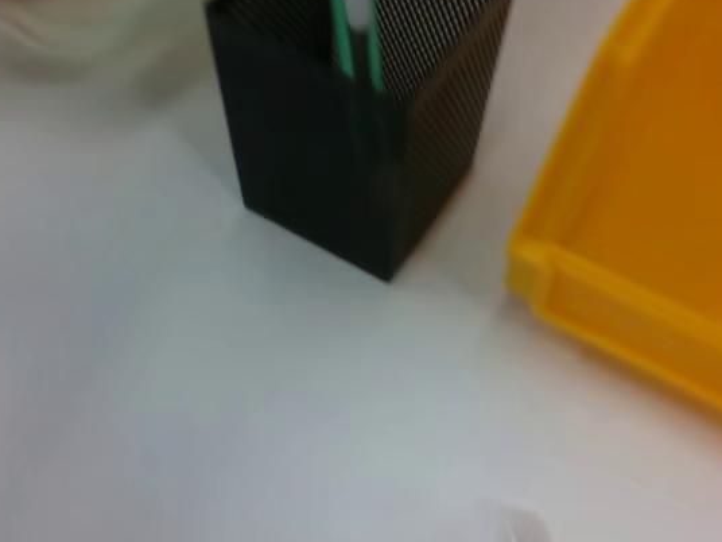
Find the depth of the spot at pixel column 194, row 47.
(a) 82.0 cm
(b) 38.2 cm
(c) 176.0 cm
(b)
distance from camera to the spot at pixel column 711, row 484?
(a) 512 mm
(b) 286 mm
(b)
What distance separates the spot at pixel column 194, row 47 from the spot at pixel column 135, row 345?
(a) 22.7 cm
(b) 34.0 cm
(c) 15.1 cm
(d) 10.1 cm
(c)
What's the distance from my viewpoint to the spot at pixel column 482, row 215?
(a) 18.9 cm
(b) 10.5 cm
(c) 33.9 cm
(c)
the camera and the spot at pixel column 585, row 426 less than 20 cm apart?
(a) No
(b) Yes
(a)
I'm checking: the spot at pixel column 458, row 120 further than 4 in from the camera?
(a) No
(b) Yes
(b)
